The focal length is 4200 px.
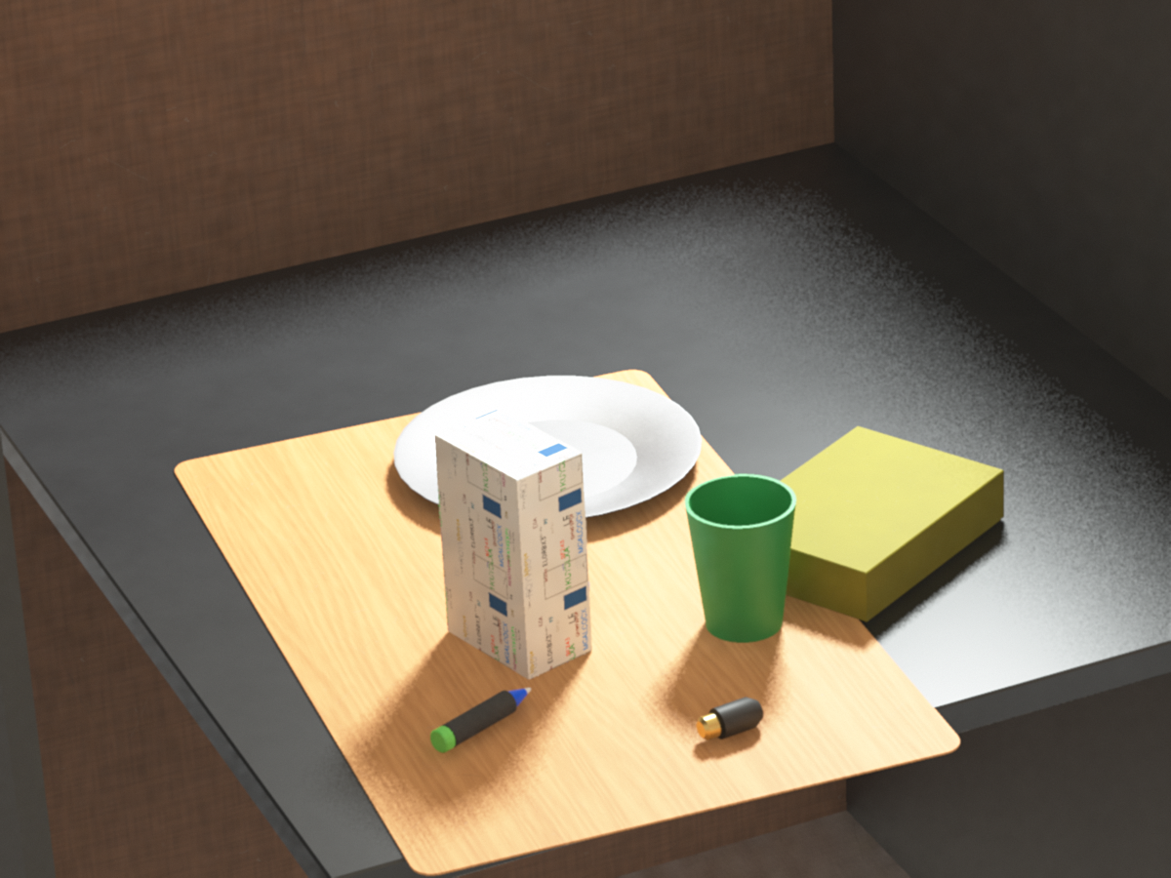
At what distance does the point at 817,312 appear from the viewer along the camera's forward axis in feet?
11.923

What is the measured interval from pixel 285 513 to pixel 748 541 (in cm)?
44.6

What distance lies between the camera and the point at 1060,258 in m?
3.583

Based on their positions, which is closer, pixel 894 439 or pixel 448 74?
pixel 894 439

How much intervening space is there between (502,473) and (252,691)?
258 millimetres

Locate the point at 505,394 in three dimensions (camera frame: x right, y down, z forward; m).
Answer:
(-0.066, -0.037, 3.490)

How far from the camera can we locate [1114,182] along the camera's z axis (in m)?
3.463

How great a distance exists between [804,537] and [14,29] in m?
0.855

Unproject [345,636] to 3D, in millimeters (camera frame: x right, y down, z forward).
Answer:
(-181, 149, 3178)

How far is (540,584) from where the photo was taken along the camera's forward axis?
10.114ft

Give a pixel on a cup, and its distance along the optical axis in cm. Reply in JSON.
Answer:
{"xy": [742, 553], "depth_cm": 309.7}

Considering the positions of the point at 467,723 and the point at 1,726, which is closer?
the point at 1,726

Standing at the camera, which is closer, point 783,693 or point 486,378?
point 783,693

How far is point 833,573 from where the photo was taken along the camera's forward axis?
3.162 m

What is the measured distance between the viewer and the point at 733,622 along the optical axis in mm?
3135

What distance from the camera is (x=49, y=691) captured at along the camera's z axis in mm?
3844

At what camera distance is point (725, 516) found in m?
3.164

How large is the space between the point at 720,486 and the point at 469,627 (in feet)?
0.708
